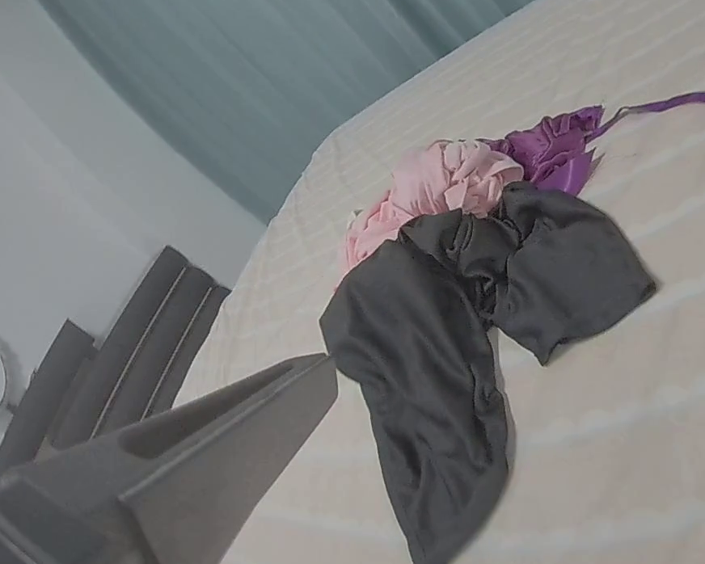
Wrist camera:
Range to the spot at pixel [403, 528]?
0.4 m.
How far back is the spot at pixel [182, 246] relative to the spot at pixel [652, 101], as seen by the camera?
2.1 m.
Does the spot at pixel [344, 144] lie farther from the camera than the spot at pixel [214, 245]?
No.
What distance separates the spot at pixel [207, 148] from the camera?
2.4 m.
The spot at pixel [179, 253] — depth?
2.5 m.
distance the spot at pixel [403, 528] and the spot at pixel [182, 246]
2.4 m.
